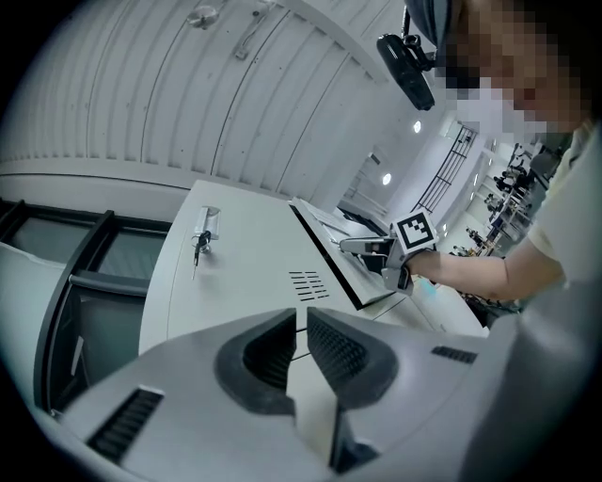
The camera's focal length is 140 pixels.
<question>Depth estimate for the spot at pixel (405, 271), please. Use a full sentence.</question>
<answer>The depth of the spot at pixel (405, 271) is 9.7 in.</answer>
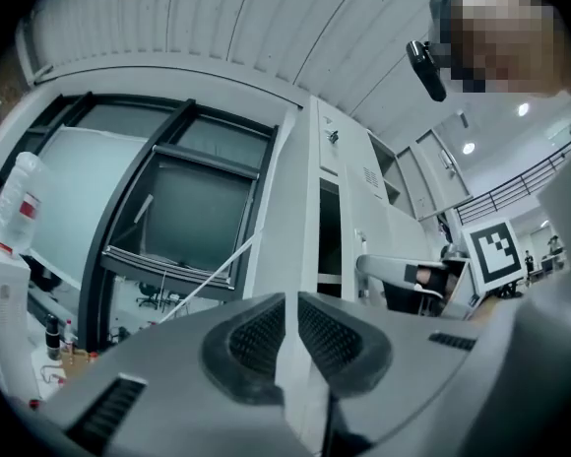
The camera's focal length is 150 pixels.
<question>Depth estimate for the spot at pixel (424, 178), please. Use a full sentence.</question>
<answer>The depth of the spot at pixel (424, 178) is 19.8 in.</answer>
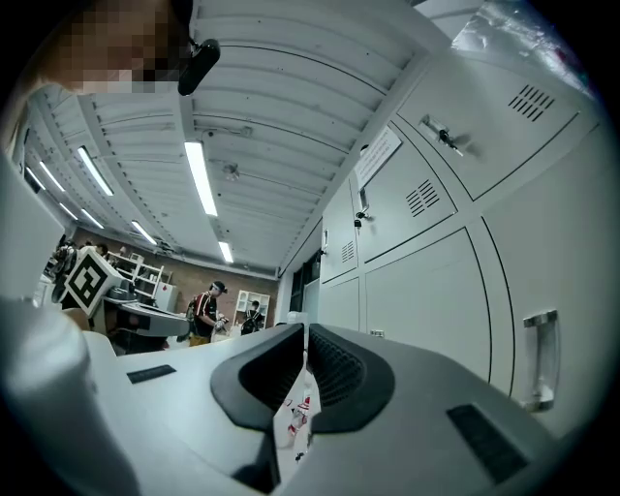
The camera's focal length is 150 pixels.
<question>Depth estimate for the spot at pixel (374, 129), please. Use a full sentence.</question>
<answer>The depth of the spot at pixel (374, 129) is 42.1 in.</answer>
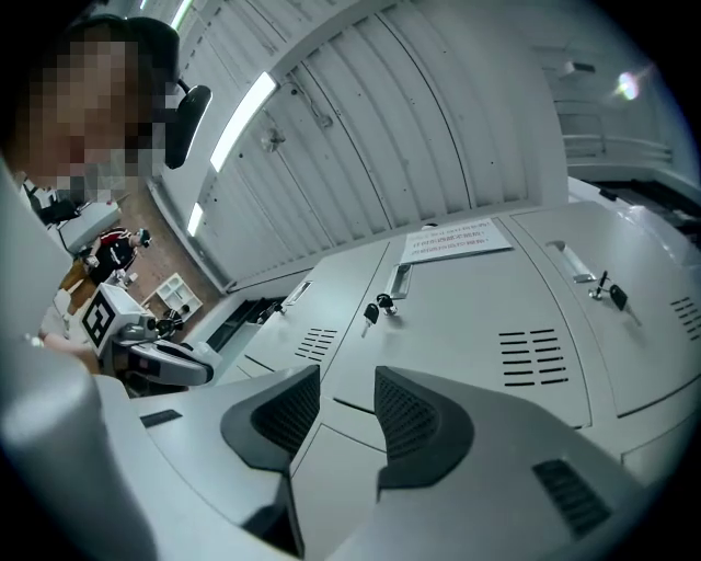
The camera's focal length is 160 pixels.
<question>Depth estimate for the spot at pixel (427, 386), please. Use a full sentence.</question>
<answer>The depth of the spot at pixel (427, 386) is 2.8 in.</answer>
